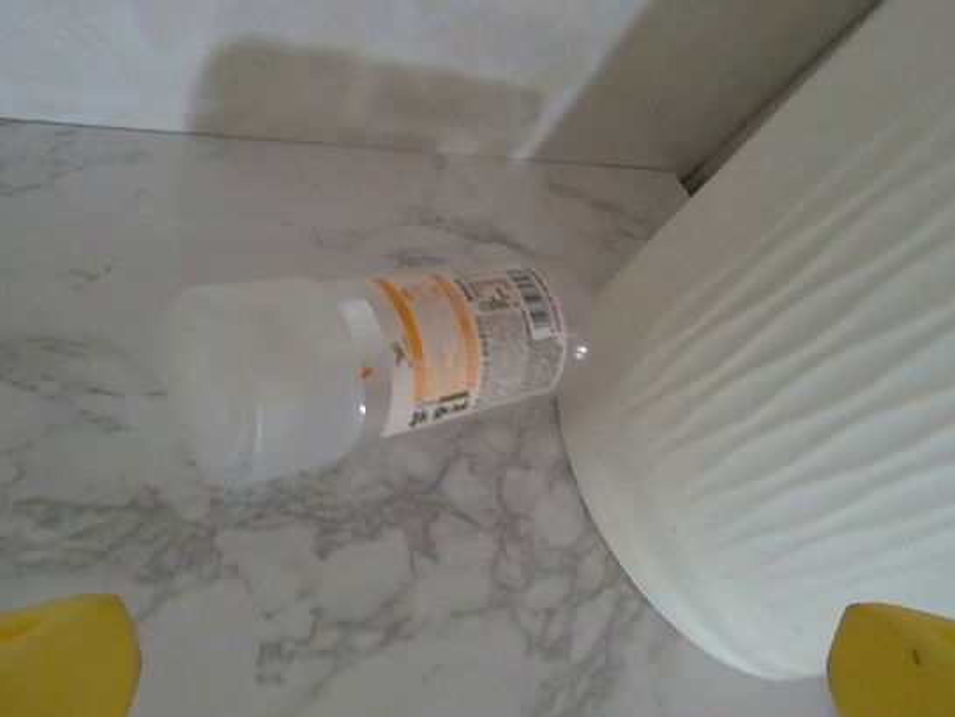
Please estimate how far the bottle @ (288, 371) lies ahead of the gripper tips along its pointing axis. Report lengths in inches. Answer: The forward distance from the fingertips along the gripper's axis to the bottle @ (288, 371) is 3.8 inches.
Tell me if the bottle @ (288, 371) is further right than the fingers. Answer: no
